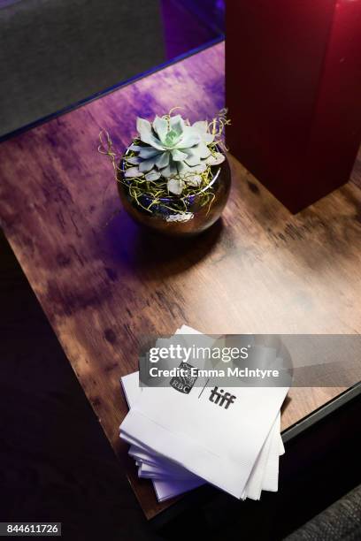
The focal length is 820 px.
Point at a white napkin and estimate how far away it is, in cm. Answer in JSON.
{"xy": [176, 472], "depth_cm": 79.4}
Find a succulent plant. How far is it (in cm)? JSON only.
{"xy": [172, 152], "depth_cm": 84.5}
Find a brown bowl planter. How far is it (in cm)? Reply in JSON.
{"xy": [166, 204], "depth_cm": 85.7}
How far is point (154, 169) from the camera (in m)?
0.854
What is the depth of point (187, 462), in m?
0.786
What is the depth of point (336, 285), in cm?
90.5
